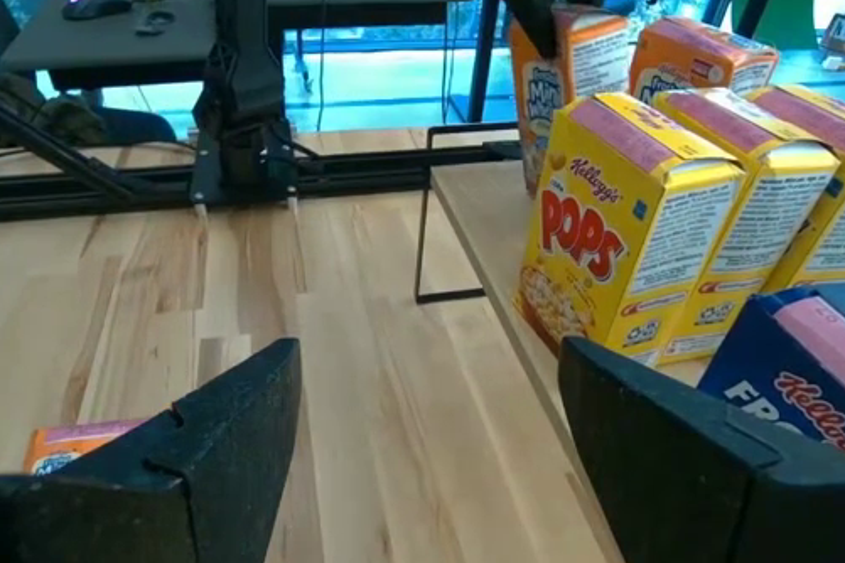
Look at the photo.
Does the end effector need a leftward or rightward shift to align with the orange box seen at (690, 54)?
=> Right.
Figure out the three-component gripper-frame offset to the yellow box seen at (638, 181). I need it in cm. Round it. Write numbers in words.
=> Nine centimetres right, one centimetre up, eleven centimetres forward.
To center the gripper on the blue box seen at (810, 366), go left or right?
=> Right.
